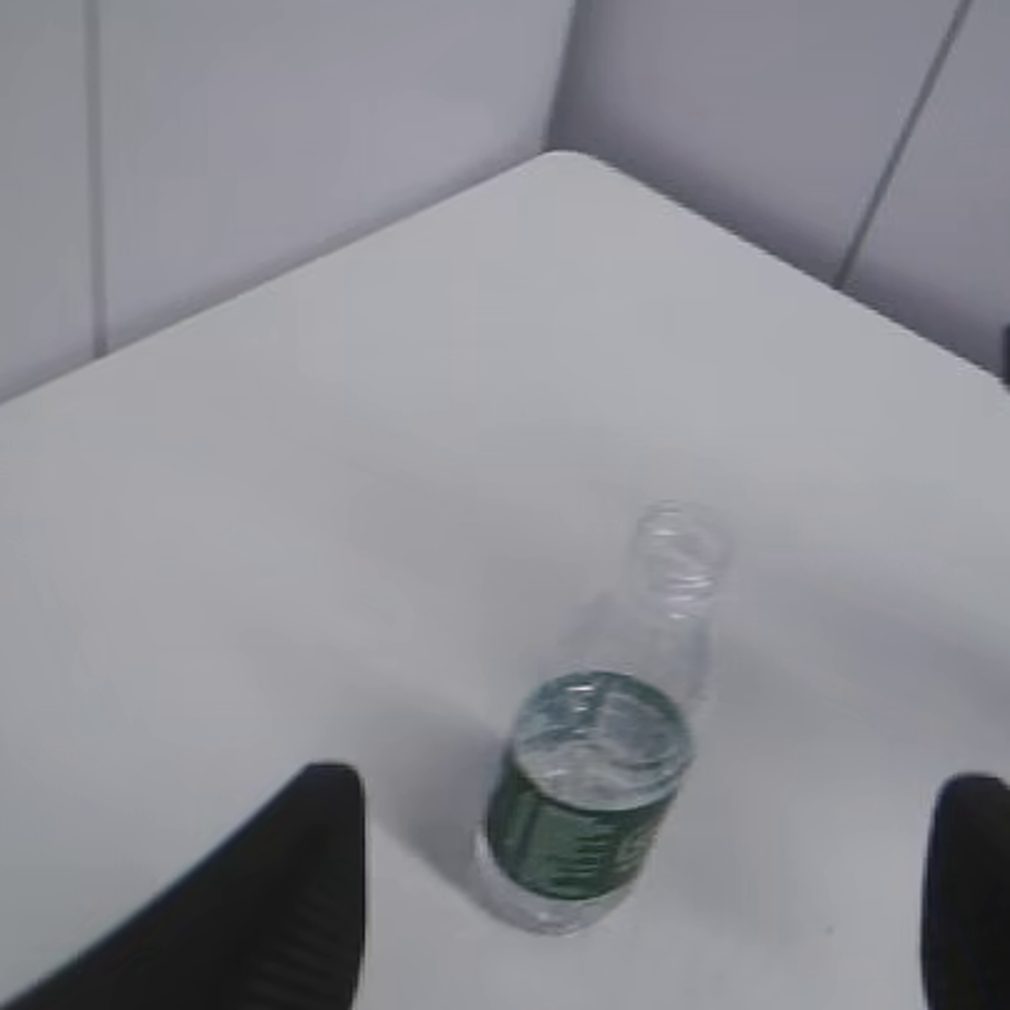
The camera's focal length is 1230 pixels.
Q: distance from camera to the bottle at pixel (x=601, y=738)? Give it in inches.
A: It's roughly 15.6 in from the lens.
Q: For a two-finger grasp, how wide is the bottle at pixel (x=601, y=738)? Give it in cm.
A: Somewhere near 5.6 cm.
